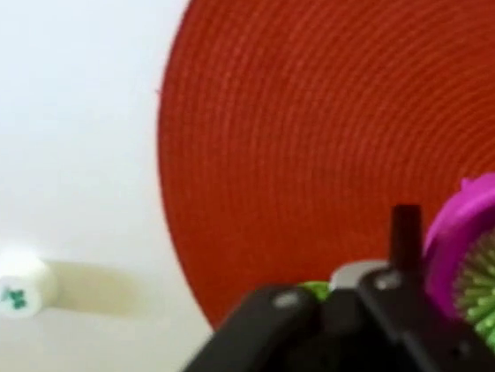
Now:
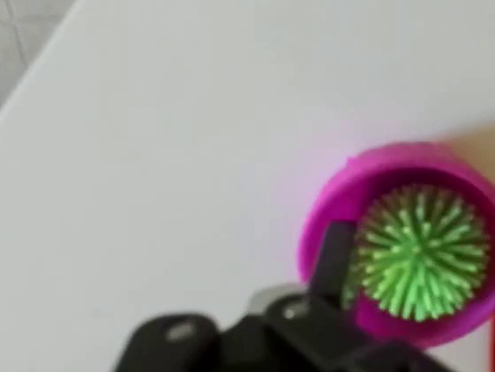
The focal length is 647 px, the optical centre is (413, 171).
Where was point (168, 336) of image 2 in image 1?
on the gripper
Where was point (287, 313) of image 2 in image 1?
on the gripper
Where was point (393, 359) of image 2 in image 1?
on the gripper
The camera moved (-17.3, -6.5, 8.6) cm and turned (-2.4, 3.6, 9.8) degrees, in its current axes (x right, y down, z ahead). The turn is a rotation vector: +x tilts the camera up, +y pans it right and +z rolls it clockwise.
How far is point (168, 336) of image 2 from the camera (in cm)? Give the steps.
Match in image 1: it moves with the camera, so can't triangulate
Estimated depth ≈ 10.4 cm
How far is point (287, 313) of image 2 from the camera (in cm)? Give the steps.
Match in image 1: it moves with the camera, so can't triangulate
Estimated depth ≈ 11.3 cm
